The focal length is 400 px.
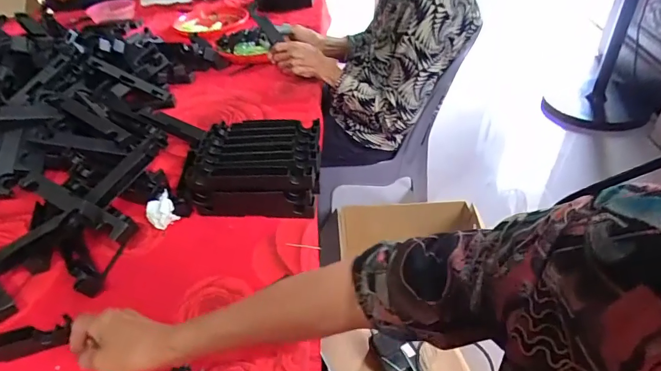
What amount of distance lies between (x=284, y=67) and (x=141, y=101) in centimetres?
36.4

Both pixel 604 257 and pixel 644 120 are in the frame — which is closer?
pixel 604 257

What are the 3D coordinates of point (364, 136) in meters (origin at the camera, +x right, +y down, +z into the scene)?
(0.086, -0.123, 1.019)

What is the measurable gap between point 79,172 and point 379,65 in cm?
65.6

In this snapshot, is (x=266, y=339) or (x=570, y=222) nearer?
(x=570, y=222)

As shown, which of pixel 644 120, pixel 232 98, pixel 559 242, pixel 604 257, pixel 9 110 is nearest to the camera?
pixel 604 257

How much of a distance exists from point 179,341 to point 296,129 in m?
0.425

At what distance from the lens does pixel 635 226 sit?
0.223m

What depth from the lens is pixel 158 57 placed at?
1031 millimetres

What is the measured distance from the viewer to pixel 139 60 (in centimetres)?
101.3

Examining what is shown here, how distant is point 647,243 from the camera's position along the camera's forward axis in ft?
0.700

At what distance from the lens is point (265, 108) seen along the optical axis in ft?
3.200

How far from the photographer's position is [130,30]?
1.443 m

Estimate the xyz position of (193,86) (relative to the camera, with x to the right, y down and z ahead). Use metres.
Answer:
(-0.361, -0.262, 1.066)

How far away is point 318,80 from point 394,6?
0.251 m

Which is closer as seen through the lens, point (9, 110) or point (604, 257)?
point (604, 257)

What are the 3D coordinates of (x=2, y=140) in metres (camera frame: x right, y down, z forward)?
(-0.621, -0.085, 0.765)

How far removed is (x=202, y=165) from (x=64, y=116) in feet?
1.190

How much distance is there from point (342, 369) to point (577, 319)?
0.614 meters

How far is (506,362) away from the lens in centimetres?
27.1

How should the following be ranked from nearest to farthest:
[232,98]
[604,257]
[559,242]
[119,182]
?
[604,257] < [559,242] < [119,182] < [232,98]

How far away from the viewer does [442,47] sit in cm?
81.1

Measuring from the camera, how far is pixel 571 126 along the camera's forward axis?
185.4cm
